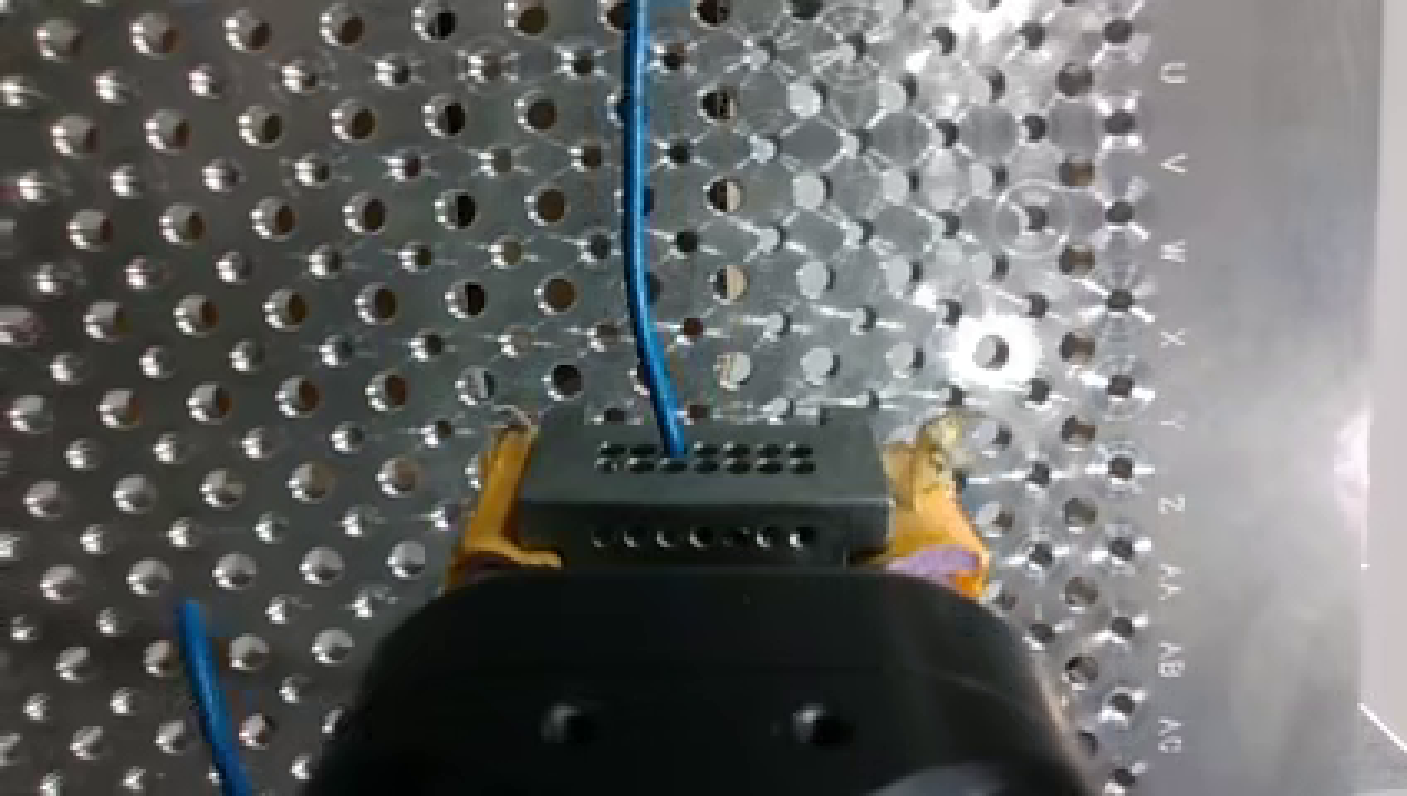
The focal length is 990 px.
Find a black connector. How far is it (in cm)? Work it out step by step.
Pixel: (665, 519)
Edges: (519, 489), (887, 489)
Apparent size = 887 − 519 = 368 px
True size ≈ 4.2 cm
Distance from the camera = focal length × true size / apparent size = 990 × 4.2 / 368 = 11.3 cm
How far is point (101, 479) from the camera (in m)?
0.229
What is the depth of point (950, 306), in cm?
23.2
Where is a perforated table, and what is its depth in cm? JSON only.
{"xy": [250, 250], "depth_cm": 22.2}
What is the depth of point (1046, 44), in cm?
22.4
